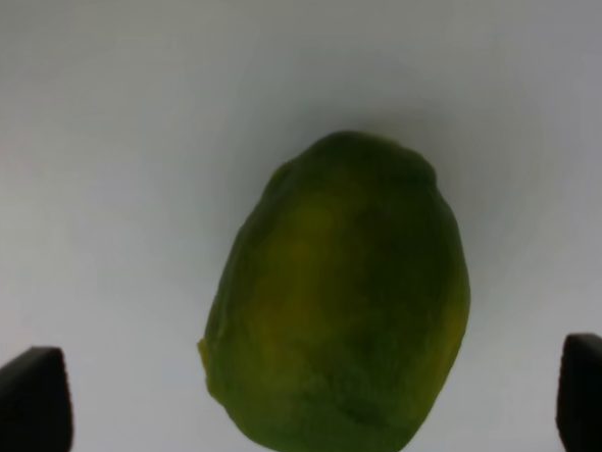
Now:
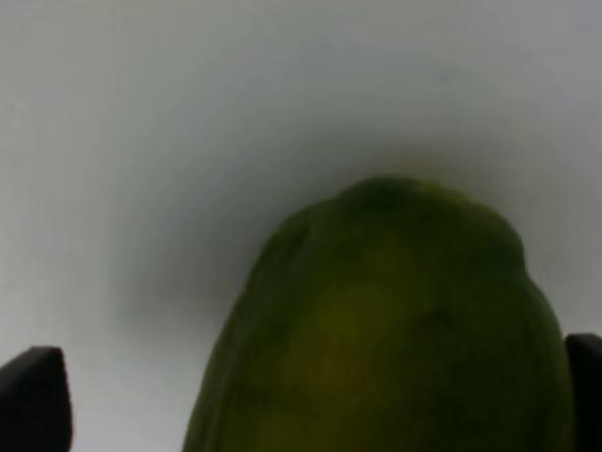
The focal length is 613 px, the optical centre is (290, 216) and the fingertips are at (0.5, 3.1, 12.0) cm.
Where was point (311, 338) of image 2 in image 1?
[286, 229]
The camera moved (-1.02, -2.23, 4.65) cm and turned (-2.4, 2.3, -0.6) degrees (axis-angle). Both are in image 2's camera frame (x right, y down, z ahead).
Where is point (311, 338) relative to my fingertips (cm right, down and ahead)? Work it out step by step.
In image 1: (286, 229)
Lens distortion: small
With the camera's turn undone = (286, 229) rotated by (2.4, -2.3, 0.6) degrees = (261, 203)
Disparity in y = 203 − 338 = -135 px
Pixels from centre = 203 − 216 = -13 px
Depth = (focal length × move down − pixels from centre × move ahead) ÷ disparity = (613 × (-2.23) − (-13) × 4.65) ÷ (-135) = (-1366.99 − (-60.45)) ÷ (-135) = -1306.54 ÷ (-135) = 9.7 cm
Right of the camera = (x − centre x) × depth ÷ focal length = (311 − 290) × 9.7 ÷ 613 = 0.3 cm
Down from the camera = (y − centre y) × depth ÷ focal length = (338 − 216) × 9.7 ÷ 613 = 1.9 cm
From the fingertips = (right, down, depth) − fingertips = (0.3, 1.9, 9.7) − (0.5, 3.1, 12.0) = (-0.2, -1.2, -2.3) cm
Between the fingers? no
